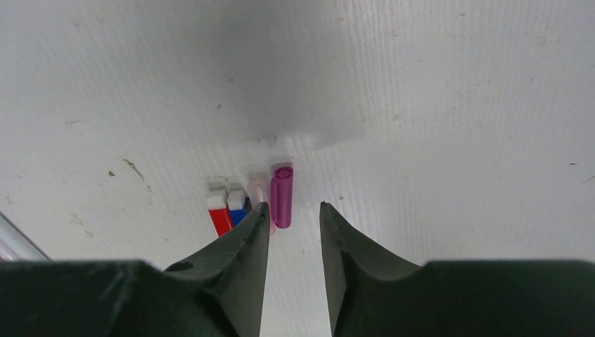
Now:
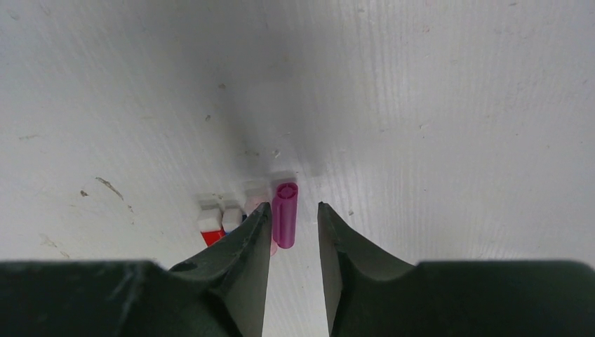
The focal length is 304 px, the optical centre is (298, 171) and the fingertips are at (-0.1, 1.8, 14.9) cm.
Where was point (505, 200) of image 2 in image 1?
[479, 188]
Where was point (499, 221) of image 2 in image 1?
[476, 209]
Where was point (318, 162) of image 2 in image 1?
[310, 148]
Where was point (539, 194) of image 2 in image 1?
[509, 182]
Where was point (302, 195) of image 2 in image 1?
[297, 178]
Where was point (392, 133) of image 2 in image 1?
[373, 122]
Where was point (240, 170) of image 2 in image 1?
[244, 154]
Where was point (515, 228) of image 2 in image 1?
[492, 217]
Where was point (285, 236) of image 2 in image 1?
[282, 215]
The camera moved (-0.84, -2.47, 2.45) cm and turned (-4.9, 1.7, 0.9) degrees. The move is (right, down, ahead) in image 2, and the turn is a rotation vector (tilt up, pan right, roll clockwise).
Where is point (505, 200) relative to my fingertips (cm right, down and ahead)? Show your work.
In image 1: (479, 188)
Lens distortion: small
Without the rotation = (479, 188) rotated by (4.9, -1.7, -0.9) degrees = (467, 159)
Parallax in y = 159 - 200 = -41 px
Pixels from centre = 159 - 171 = -12 px
Depth = (focal length × move down - pixels from centre × move ahead) / parallax = (304 × (-2.47) - (-12) × 2.45) / (-41) = (-750.88 - (-29.4)) / (-41) = -721.48 / (-41) = 17.6 cm
Right of the camera ≈ 12.2 cm
Down from the camera ≈ 1.7 cm
From the fingertips = (right, down, depth) - fingertips = (12.2, 1.7, 17.6) - (-0.1, 1.8, 14.9) = (12.3, -0.1, 2.7) cm
Between the fingers? no
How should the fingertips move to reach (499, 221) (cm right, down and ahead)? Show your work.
In image 1: (476, 209)
Lens distortion: small
Without the rotation = (476, 209) rotated by (4.9, -1.7, -0.9) degrees = (463, 180)
Parallax in y = 180 - 221 = -41 px
Pixels from centre = 180 - 171 = 9 px
Depth = (focal length × move down - pixels from centre × move ahead) / parallax = (304 × (-2.47) - 9 × 2.45) / (-41) = (-750.88 - 22.05) / (-41) = -772.93 / (-41) = 18.9 cm
Right of the camera = (x - centre x) × depth / focal length = (499 - 298) × 18.9 / 304 = 12.5 cm
Down from the camera = (y - centre y) × depth / focal length = (221 - 171) × 18.9 / 304 = 3.1 cm
From the fingertips = (right, down, depth) - fingertips = (12.5, 3.1, 18.9) - (-0.1, 1.8, 14.9) = (12.6, 1.3, 4.0) cm
Between the fingers? no
